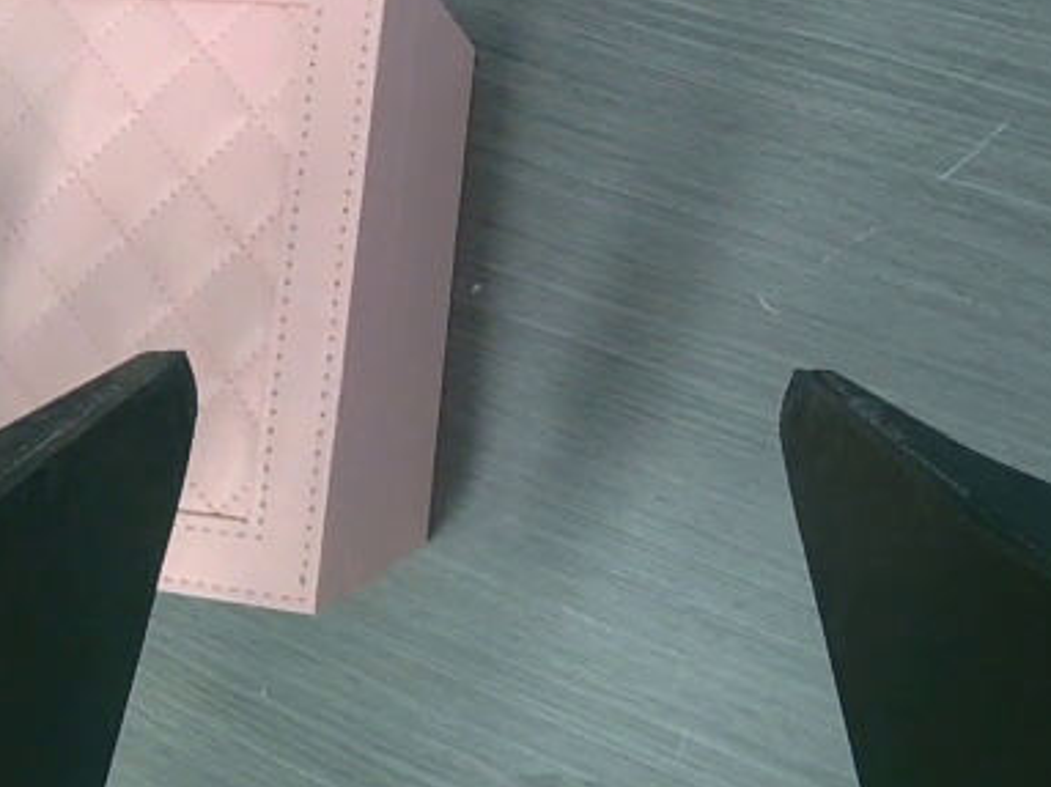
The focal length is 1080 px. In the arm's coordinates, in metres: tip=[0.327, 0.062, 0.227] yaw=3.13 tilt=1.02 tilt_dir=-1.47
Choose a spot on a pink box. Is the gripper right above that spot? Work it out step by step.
Pink box: pixel (141, 138)
Where the gripper would land: (607, 404)
Error right in the picture ~ -0.111 m
Error up in the picture ~ 0.067 m
Picture right, in the arm's axes = (cos(yaw), sin(yaw)) = (cos(3.13), sin(3.13)) = (-1.000, 0.012)
Picture up, in the arm's axes = (-sin(yaw), cos(yaw)) = (-0.012, -1.000)
Move = error right * picture right + error up * picture up = -0.111 * (-1.000, 0.012) + 0.067 * (-0.012, -1.000) = (0.110, -0.068) m
Goal = tip + move = (0.327, 0.062) + (0.110, -0.068) = (0.437, -0.006) m
Length of the move = sqrt(0.110**2 + (-0.068)**2) = 0.129 m
Lined up (within 0.02 m)? 0.129 >= 0.02, so no
